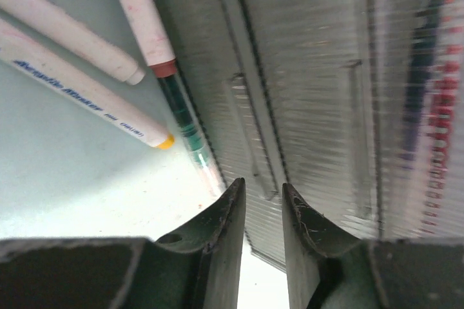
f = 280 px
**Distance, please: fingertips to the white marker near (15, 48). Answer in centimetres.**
11.6 centimetres

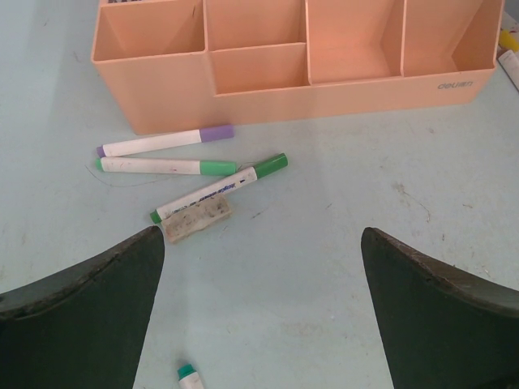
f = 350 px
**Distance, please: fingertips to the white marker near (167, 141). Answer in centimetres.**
19.3 centimetres

